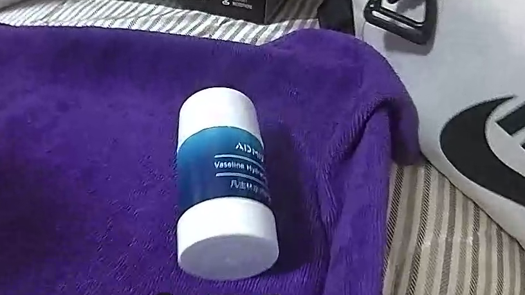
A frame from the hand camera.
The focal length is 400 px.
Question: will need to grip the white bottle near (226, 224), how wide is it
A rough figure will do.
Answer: Approx. 3cm

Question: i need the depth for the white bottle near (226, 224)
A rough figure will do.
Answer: Approx. 13cm

